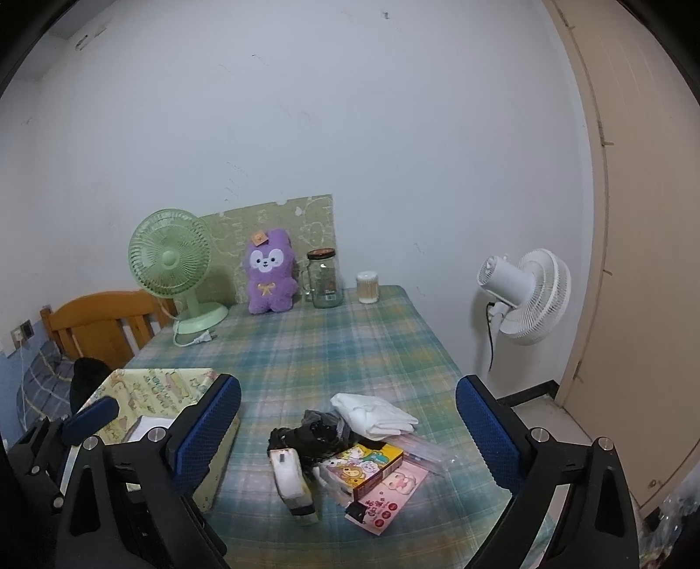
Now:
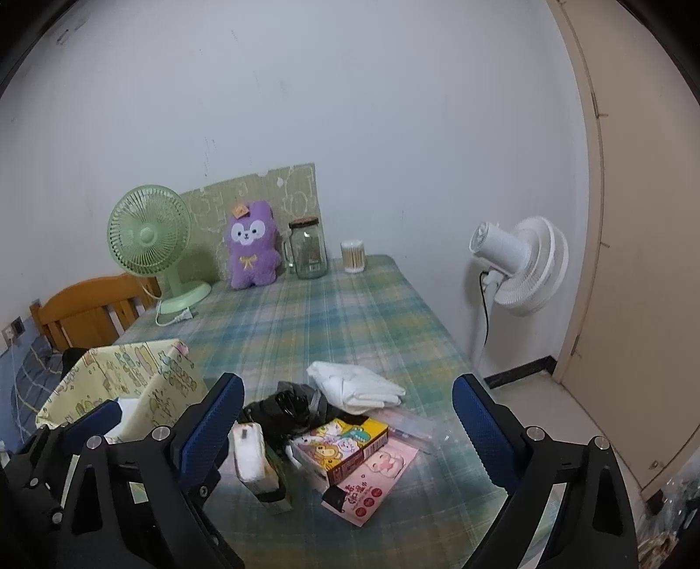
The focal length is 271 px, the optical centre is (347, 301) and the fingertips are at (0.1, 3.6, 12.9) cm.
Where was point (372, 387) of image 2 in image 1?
[390, 417]
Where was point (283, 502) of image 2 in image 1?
[313, 515]
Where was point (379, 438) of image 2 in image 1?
[396, 461]
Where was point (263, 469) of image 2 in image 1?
[301, 488]
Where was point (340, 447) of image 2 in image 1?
[363, 468]
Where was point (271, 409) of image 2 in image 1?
[305, 436]
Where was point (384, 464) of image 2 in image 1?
[399, 483]
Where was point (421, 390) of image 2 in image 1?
[432, 420]
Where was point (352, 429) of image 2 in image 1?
[372, 453]
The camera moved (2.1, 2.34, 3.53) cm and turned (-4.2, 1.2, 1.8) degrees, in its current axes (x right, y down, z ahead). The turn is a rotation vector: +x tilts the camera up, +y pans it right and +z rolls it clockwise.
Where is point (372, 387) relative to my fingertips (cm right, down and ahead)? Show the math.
Match in image 1: (390, 417)
Lens distortion: too large to triangulate
Estimated depth ~ 23.8 cm
Right of the camera ~ 2.3 cm
Down from the camera ~ 7.8 cm
From the fingertips = (right, down, depth) - fingertips = (2.3, 7.8, 23.8) - (0.1, 3.6, 12.9) = (2.2, 4.2, 10.9) cm
Between the fingers? no
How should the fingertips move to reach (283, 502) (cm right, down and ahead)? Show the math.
Match in image 1: (313, 515)
Lens distortion: too large to triangulate
Estimated depth ~ 16.6 cm
Right of the camera ~ -5.1 cm
Down from the camera ~ 15.9 cm
From the fingertips = (right, down, depth) - fingertips = (-5.1, 15.9, 16.6) - (0.1, 3.6, 12.9) = (-5.2, 12.3, 3.7) cm
Between the fingers? no
